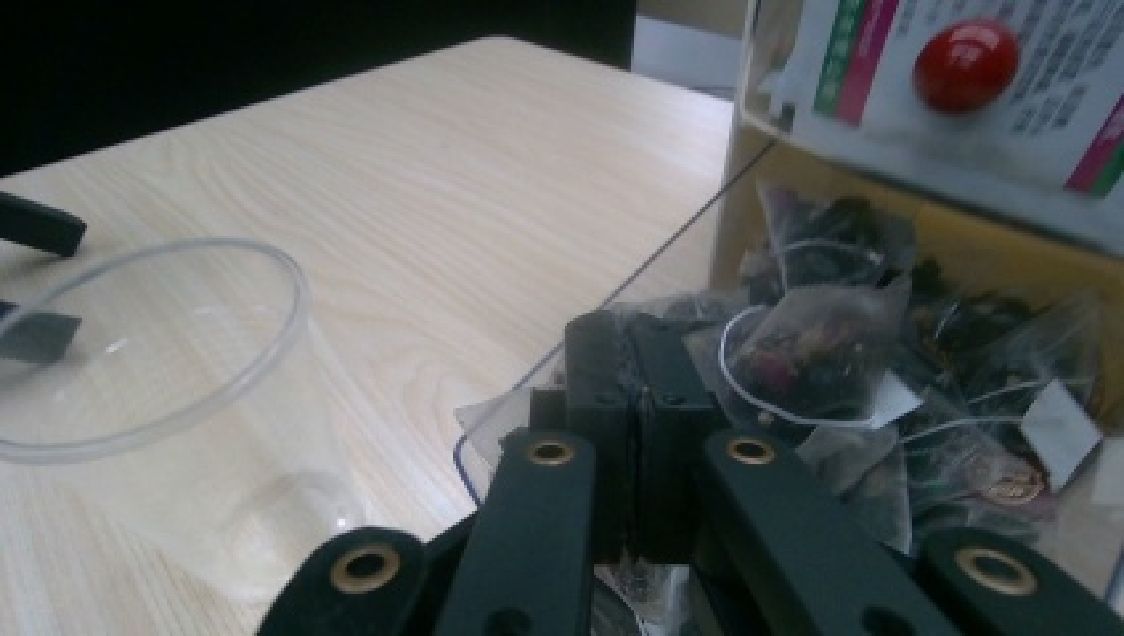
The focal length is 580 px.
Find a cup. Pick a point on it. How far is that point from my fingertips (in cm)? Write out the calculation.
Where the fingertips would meet: pixel (606, 362), depth ~ 11.2 cm
Cup: pixel (189, 483), depth ~ 12.1 cm
Forward = object depth - fingertip depth = 12.1 - 11.2 = 0.9 cm
Right of the fingertips ~ -8.8 cm
Down from the fingertips ~ 2.7 cm
Distance = sqrt(forward**2 + right**2 + down**2) = sqrt(0.9**2 + (-8.8)**2 + 2.7**2) = 9.2 cm
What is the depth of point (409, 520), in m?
0.193
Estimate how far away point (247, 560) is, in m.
0.155
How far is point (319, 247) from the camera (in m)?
0.315
